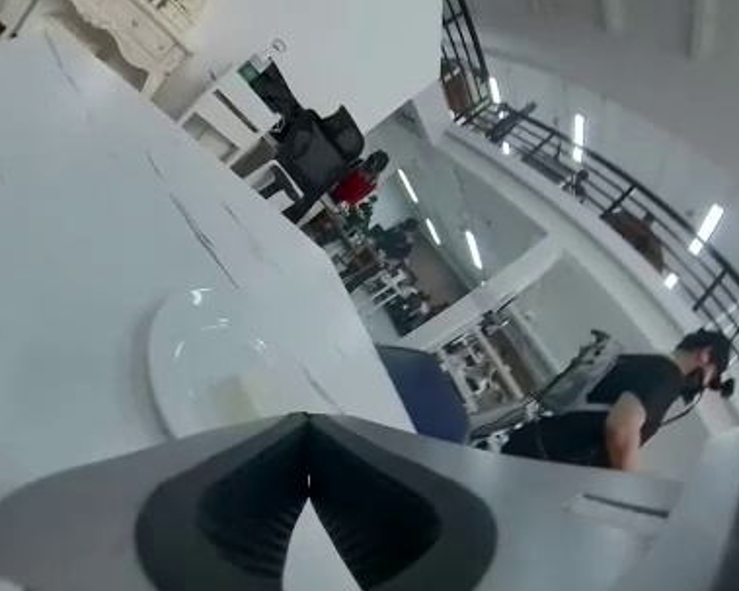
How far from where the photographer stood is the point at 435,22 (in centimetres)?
161.2

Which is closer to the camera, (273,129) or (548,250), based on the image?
(273,129)

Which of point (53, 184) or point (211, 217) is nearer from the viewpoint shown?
point (53, 184)

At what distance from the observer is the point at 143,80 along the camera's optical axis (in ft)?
2.873

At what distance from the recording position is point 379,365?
1.781ft

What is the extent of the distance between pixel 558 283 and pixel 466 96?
10.014ft

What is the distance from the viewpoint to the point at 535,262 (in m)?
2.975

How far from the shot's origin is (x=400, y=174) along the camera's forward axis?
5.255m

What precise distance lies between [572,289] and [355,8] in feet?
12.729

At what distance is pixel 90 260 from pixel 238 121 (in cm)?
121.2

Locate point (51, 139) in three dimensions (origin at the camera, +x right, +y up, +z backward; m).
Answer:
(-0.221, 0.111, -0.117)

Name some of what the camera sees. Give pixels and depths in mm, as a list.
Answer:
- plate [211,359]: 177 mm

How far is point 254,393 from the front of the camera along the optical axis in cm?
19.8

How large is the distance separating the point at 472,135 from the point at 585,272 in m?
2.420

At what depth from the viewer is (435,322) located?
315.7cm

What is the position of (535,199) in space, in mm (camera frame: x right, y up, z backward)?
(1984, 1082, -3257)

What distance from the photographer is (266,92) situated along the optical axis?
1146mm

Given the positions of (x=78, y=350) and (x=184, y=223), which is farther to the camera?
(x=184, y=223)
